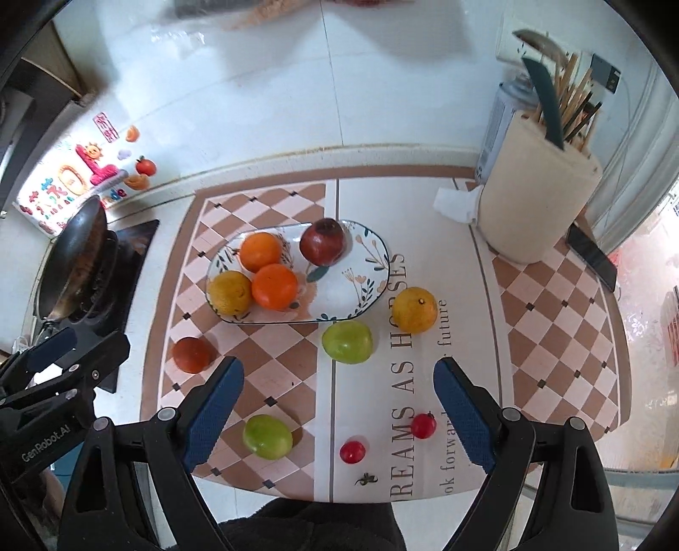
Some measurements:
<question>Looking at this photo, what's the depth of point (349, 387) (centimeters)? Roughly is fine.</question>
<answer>32 cm.</answer>
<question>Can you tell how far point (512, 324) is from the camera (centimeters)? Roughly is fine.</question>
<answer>32 cm.</answer>
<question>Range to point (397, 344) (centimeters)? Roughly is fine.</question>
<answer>33 cm.</answer>
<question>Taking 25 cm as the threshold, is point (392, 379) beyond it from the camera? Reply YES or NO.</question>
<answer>YES.</answer>
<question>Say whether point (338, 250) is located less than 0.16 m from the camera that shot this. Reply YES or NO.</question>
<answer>NO.</answer>
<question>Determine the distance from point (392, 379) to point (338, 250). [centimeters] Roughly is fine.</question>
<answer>18 cm.</answer>
